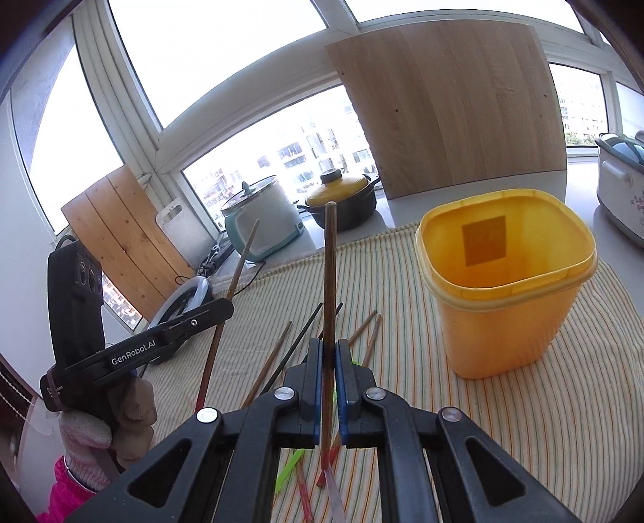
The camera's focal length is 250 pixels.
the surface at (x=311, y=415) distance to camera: 7.1 centimetres
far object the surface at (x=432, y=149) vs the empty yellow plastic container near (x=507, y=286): the surface at (x=432, y=149)
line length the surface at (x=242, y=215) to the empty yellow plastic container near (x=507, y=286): 51.1 centimetres
